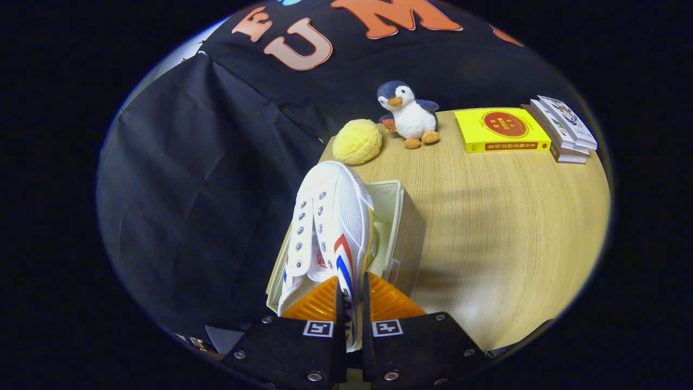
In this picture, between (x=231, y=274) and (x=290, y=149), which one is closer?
(x=231, y=274)

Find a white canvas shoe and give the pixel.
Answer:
[330,216]

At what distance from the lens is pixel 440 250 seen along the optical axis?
293 mm

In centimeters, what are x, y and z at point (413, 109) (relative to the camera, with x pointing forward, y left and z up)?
(39.0, -16.2, 28.1)

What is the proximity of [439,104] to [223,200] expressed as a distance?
3.657ft

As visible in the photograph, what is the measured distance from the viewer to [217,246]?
0.69 m

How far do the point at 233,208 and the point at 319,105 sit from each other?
785 millimetres

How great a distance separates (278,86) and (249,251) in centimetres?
106.2

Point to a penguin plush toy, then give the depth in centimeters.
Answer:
(409,115), 40.3 centimeters

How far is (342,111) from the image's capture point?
811mm

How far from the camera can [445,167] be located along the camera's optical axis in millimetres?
383

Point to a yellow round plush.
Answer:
[357, 142]

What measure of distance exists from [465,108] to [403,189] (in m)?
0.60

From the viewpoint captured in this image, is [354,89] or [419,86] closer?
[419,86]

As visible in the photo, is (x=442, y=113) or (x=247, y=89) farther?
(x=247, y=89)

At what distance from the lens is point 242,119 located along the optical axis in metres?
0.77

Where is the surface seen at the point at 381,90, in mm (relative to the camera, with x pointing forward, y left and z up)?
(370, -77, 332)

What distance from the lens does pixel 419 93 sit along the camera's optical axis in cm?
52.7

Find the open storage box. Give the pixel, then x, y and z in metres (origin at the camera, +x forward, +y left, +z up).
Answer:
(403, 227), at (0.216, -0.065, -0.037)

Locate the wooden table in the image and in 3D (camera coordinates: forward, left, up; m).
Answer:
(498, 227), at (0.245, -0.272, -0.055)

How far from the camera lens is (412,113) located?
1.303ft

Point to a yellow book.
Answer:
(501, 130)

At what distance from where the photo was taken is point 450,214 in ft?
1.05
